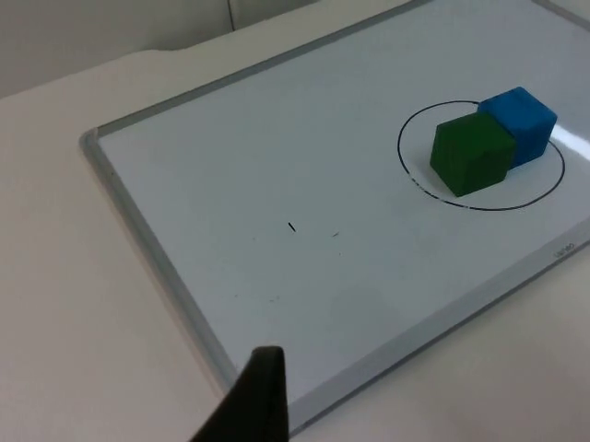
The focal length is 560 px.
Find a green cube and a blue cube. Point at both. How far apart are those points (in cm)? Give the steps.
Green cube: at (474, 149), depth ≈ 48.6 cm
Blue cube: at (519, 112), depth ≈ 51.2 cm
Gap in the image plane ≈ 6.1 cm
Depth gap = 51.2 - 48.6 = 2.6 cm
Distance = sqrt(gap in the image plane^2 + depth gap^2) = sqrt(6.1^2 + 2.6^2) = 6.6 cm
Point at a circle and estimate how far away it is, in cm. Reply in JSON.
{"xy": [425, 177], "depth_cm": 53.8}
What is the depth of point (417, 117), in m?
0.597
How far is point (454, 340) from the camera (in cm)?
42.8
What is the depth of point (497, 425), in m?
0.385
